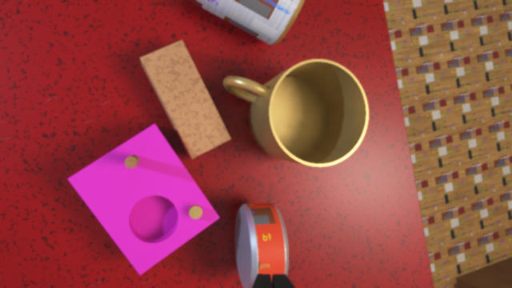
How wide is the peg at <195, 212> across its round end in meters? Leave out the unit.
0.012

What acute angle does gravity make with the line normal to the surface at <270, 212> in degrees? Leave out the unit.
63

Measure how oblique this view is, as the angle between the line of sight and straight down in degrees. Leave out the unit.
15

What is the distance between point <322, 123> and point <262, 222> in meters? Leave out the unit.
0.146

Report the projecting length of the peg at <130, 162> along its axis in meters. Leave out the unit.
0.035

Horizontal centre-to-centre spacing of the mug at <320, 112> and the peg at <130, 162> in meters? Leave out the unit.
0.171

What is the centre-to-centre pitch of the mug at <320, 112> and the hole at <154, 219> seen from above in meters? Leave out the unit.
0.178

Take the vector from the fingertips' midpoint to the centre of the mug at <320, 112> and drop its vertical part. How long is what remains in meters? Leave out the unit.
0.129

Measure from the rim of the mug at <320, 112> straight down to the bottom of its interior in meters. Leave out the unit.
0.077

